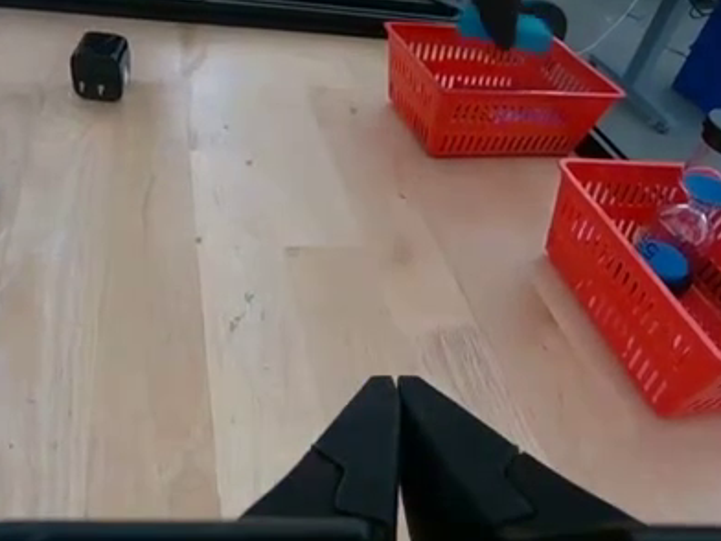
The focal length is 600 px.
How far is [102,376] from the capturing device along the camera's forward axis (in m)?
0.245

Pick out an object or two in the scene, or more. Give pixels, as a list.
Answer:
- held blue block [526, 32]

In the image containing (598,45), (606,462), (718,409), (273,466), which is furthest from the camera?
(598,45)

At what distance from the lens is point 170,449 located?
22.6 centimetres

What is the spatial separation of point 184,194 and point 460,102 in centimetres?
18.9

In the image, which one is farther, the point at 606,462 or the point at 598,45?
the point at 598,45

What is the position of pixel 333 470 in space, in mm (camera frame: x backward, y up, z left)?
(-68, -23, 3)

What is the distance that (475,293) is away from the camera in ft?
1.089

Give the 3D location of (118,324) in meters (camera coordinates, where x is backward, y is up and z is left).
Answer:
(-0.267, -0.025, 0.111)

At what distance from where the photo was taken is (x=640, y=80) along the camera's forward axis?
291.0 cm

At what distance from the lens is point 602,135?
1.558 ft

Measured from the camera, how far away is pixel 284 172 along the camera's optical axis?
386mm

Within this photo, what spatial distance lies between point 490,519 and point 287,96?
44.2 cm

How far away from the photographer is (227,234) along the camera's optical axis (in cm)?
33.0

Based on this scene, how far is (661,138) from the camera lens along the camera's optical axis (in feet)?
8.360

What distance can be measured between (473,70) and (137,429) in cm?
40.0

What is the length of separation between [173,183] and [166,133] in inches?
2.29

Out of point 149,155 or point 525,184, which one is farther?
point 525,184
